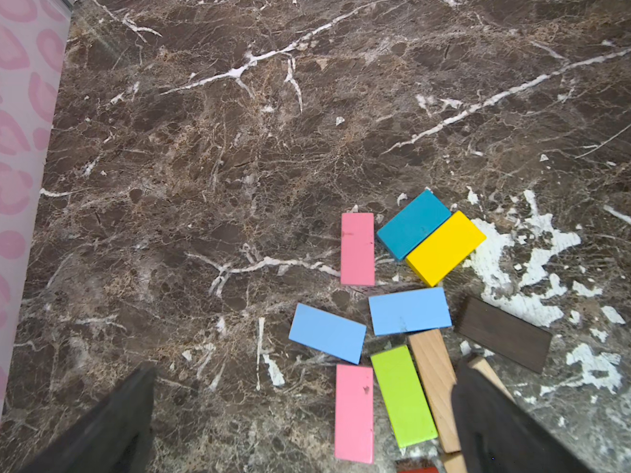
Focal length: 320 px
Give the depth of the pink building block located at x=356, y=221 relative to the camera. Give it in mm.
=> 288 mm
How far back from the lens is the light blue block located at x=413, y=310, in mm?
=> 257 mm
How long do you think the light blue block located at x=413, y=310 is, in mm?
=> 60 mm
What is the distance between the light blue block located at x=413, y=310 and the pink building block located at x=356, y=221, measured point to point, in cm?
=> 8.3 cm
